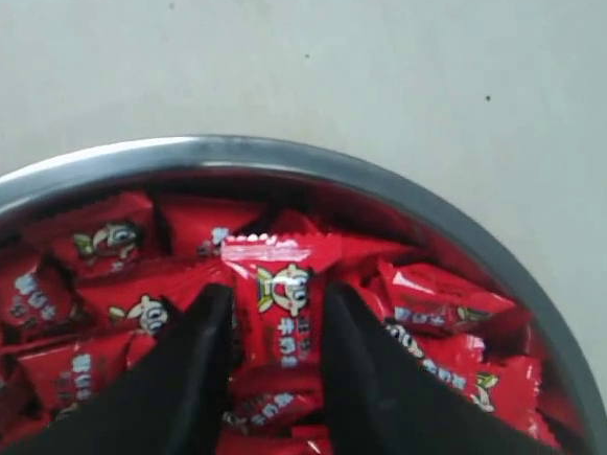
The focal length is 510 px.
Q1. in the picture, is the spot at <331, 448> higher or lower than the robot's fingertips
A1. In the picture, the spot at <331, 448> appears lower than the robot's fingertips.

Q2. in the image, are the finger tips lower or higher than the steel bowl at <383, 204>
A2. The finger tips are lower in the image.

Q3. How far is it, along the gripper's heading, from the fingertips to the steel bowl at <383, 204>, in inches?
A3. Approx. 0.8 inches.

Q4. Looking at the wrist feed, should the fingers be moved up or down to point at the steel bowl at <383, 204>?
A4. Up.

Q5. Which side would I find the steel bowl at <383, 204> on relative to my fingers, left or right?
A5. Right, judging by the image.

